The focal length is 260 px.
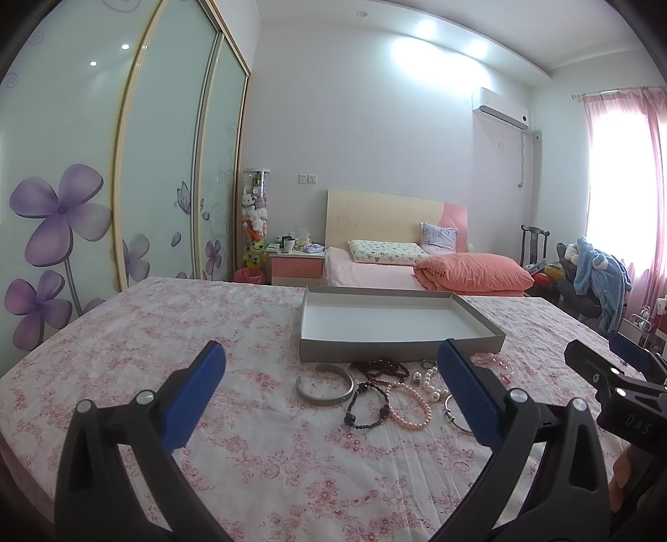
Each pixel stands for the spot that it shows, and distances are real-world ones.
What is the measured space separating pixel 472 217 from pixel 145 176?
2967mm

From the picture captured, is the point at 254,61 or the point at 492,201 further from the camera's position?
the point at 492,201

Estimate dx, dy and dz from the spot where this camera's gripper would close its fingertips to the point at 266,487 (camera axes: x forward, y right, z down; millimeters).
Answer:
(15, -52, 137)

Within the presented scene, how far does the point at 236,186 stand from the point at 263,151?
0.42 metres

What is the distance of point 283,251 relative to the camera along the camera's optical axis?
7.233 ft

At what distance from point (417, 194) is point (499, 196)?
1.14m

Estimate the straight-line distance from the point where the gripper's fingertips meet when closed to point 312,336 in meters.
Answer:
0.27

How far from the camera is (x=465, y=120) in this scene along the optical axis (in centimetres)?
223.3

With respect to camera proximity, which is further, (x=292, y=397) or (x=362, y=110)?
(x=362, y=110)

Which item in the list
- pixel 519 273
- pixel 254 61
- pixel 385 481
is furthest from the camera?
pixel 254 61

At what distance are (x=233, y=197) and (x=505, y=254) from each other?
3.21 meters

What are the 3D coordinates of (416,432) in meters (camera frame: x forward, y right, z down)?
(0.213, 0.085, 0.163)

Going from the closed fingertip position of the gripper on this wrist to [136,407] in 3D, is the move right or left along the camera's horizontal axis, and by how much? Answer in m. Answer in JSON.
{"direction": "left", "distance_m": 0.061}

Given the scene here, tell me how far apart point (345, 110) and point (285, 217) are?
4.077 ft

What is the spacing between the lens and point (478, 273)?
1.32 meters

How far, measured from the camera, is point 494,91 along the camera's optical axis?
6.919 feet

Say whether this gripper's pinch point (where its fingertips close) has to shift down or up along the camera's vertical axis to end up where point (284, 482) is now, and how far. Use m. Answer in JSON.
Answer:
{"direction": "down", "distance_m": 0.136}

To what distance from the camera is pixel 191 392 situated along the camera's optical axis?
0.07m

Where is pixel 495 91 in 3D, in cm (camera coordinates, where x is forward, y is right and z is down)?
(211.0, 205.3, -226.8)

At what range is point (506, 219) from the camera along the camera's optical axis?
2581mm

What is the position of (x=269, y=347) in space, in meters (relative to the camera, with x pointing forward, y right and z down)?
(0.349, -0.090, 0.109)

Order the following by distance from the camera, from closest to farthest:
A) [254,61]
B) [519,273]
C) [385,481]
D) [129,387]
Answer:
[385,481], [129,387], [519,273], [254,61]

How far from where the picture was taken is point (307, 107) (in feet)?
7.00

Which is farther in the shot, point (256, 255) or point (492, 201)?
point (492, 201)

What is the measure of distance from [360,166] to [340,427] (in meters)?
2.44

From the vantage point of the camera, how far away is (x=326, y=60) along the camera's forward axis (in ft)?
6.49

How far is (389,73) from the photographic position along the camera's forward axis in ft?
6.73
